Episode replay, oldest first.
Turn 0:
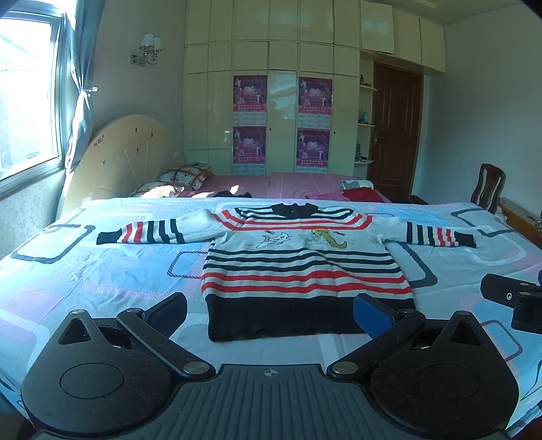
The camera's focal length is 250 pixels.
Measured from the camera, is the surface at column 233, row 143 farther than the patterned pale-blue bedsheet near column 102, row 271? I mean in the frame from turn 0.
Yes.

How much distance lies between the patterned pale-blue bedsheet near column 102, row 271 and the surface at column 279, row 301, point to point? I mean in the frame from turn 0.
0.40 metres.

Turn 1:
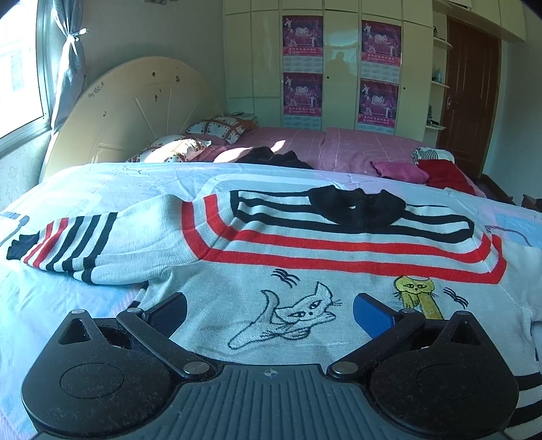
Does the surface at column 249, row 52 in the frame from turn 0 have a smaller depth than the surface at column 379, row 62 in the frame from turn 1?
No.

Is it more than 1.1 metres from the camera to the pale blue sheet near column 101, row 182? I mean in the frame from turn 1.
No.

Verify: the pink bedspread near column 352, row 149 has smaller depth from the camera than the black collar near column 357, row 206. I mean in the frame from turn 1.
No.

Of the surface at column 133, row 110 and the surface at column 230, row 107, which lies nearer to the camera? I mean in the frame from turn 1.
The surface at column 133, row 110.

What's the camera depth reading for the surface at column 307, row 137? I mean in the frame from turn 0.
2.80 metres.

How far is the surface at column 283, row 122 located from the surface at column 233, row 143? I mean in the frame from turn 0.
0.63 metres.

